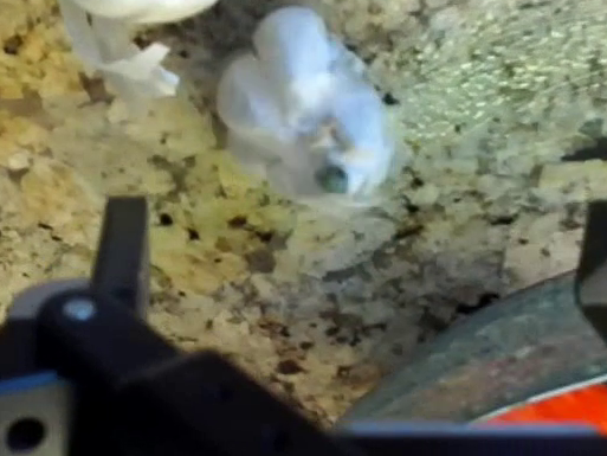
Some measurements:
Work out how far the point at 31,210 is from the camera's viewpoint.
11.2 in
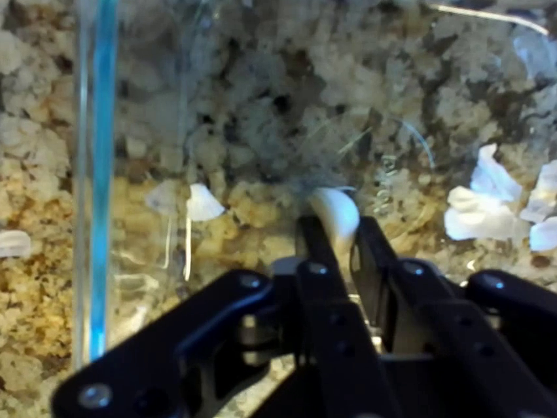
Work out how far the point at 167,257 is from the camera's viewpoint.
7.0 in
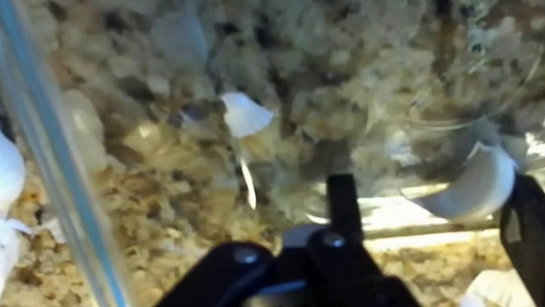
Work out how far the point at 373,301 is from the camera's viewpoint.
3.8 in
